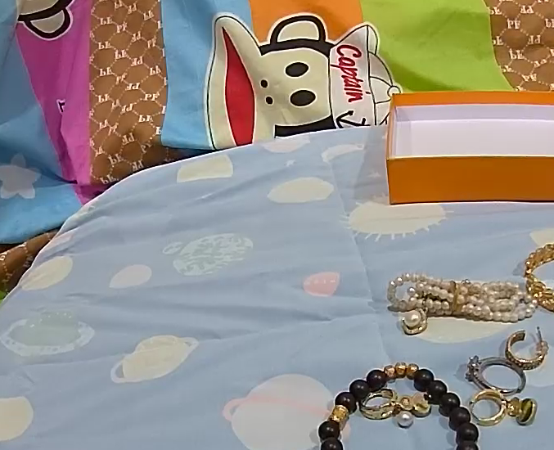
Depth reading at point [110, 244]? 36 cm
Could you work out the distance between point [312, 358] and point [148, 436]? 8 cm
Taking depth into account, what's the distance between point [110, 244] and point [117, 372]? 15 cm
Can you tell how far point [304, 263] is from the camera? 28 cm
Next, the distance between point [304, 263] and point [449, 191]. 11 cm
